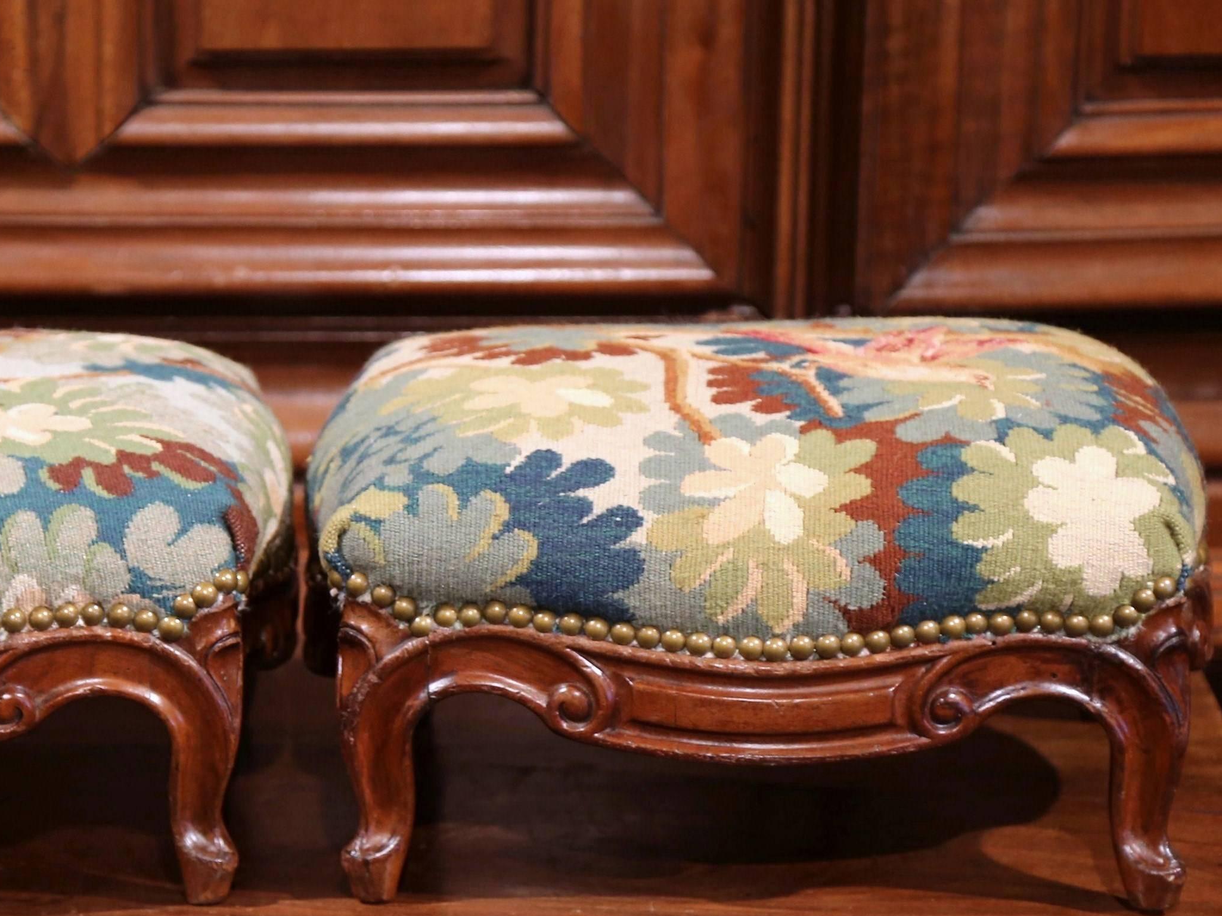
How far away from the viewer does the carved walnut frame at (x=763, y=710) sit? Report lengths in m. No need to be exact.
~0.95 metres
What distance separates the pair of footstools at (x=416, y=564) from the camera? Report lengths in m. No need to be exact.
~0.95 metres
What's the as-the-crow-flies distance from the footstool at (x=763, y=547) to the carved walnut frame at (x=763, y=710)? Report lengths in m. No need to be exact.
~0.07 metres
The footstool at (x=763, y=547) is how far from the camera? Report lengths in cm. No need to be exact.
~93 centimetres
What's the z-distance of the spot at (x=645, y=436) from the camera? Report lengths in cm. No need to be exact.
~97 centimetres
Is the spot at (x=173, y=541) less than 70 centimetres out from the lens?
no
